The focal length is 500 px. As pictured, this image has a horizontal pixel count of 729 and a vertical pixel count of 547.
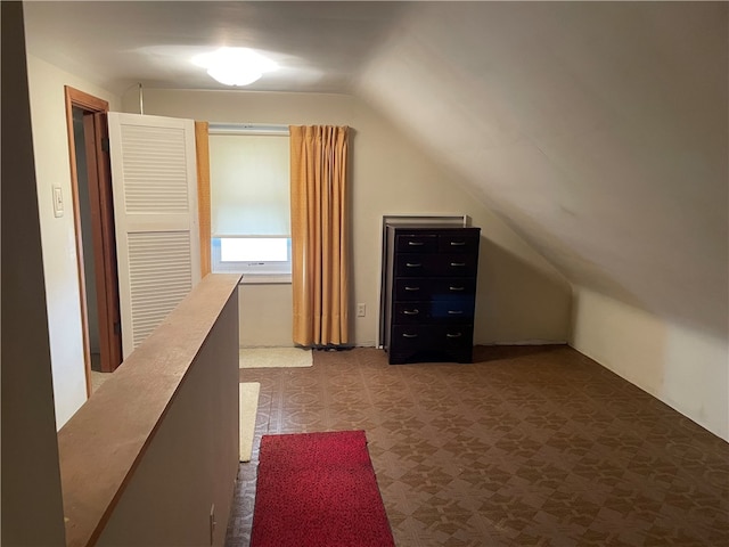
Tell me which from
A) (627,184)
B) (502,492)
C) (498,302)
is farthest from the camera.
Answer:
(498,302)

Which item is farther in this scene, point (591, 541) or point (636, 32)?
point (591, 541)

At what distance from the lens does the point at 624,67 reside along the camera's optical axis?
4.31 ft

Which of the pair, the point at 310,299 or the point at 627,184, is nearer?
the point at 627,184

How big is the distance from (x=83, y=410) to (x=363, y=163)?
331cm

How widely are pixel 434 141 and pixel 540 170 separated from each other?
116 cm

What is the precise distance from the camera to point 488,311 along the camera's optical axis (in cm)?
438

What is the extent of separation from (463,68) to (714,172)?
3.20ft

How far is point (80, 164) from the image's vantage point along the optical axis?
12.7ft

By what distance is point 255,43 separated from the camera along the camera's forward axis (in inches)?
92.5

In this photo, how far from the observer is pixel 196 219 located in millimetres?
3715

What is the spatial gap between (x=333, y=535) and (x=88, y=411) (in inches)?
52.7

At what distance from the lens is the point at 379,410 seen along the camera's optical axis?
10.2 feet

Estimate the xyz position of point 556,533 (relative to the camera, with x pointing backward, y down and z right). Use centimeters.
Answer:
(-203, 106, 78)

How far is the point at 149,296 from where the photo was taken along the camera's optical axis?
11.9ft

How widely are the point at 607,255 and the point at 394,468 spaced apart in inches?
65.6

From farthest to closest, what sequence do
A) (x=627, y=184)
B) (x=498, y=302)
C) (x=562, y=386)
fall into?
1. (x=498, y=302)
2. (x=562, y=386)
3. (x=627, y=184)

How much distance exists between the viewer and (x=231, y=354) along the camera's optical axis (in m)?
2.18

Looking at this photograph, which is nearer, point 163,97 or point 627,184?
point 627,184

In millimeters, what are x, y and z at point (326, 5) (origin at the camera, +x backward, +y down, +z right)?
(-1767, -951, -135)

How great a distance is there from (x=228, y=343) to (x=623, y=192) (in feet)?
5.56

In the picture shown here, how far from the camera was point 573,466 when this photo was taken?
252cm

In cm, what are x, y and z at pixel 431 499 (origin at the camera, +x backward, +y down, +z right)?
(-225, 102, 30)
